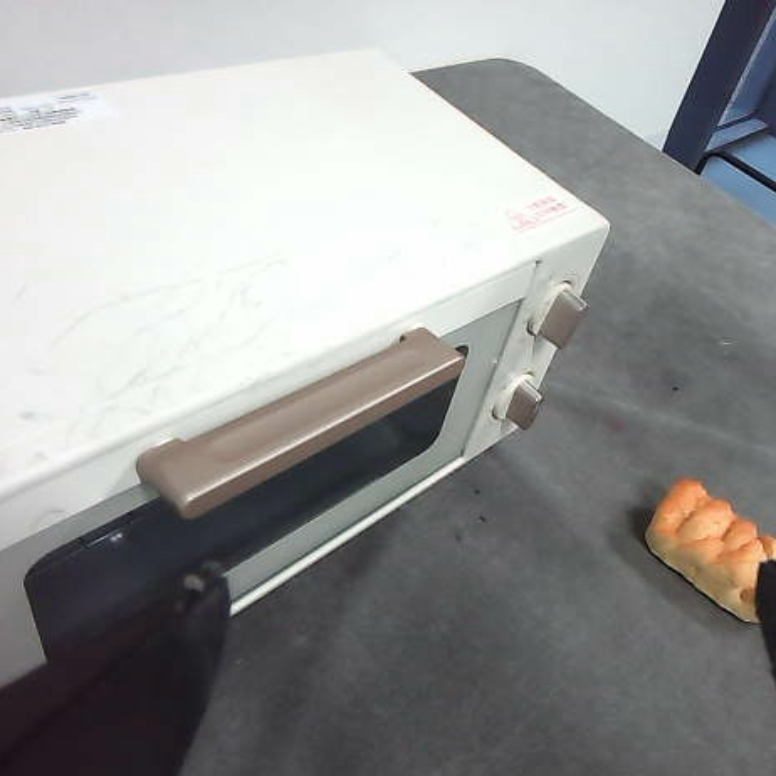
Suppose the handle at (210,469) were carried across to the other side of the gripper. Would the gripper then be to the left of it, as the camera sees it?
yes
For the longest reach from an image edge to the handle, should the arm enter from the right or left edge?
right
